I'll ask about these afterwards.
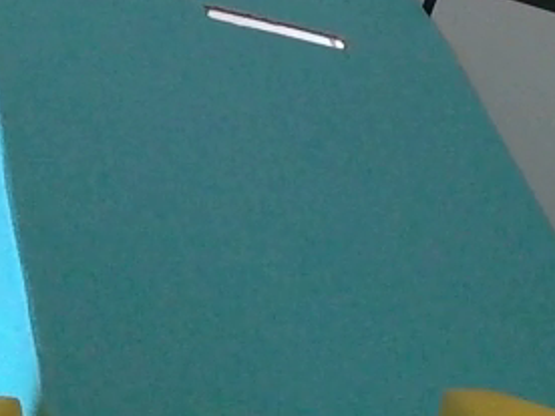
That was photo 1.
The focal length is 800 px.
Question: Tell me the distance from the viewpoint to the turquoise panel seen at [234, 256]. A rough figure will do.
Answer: 0.12 meters

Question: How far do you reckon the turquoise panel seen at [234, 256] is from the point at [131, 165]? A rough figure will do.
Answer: 0.02 meters

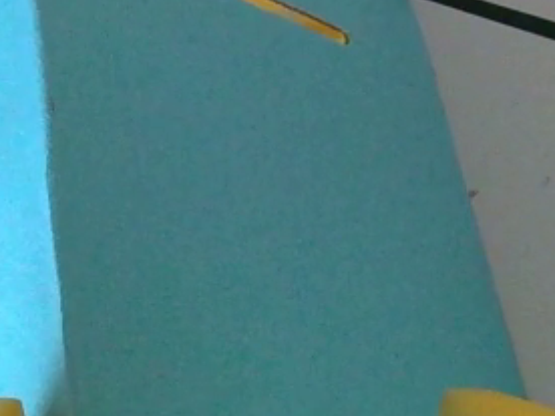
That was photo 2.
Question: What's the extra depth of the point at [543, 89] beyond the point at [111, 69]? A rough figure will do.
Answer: 0.07 meters

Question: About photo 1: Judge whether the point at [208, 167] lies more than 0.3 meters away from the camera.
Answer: no

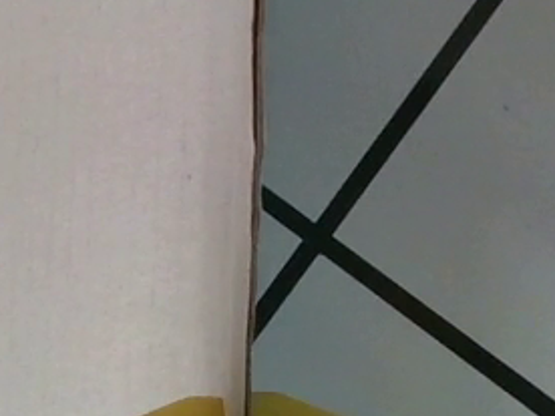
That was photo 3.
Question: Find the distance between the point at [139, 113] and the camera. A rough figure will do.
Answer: 0.15 meters

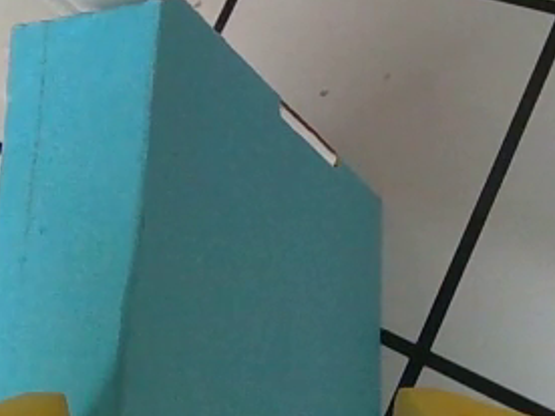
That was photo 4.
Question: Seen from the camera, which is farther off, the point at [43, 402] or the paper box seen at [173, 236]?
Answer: the paper box seen at [173, 236]

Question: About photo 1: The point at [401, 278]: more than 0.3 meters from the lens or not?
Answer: no

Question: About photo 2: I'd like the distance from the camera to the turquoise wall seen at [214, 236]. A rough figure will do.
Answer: 0.12 meters

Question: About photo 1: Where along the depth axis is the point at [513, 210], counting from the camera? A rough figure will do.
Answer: 0.18 meters

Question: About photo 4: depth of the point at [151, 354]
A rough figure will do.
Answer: 0.10 meters

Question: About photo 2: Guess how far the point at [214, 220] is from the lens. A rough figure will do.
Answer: 0.12 meters

